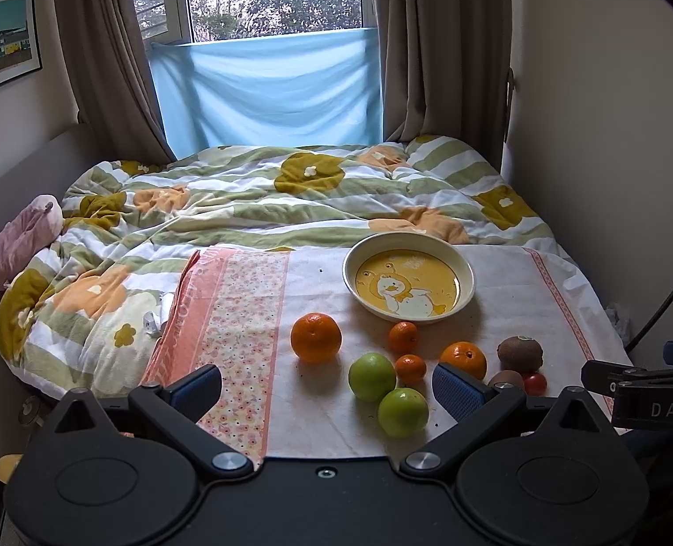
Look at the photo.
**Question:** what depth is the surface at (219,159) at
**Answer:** roughly 133.1 cm

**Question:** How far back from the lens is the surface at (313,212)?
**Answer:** roughly 100.0 cm

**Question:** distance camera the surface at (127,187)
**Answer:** roughly 114.6 cm

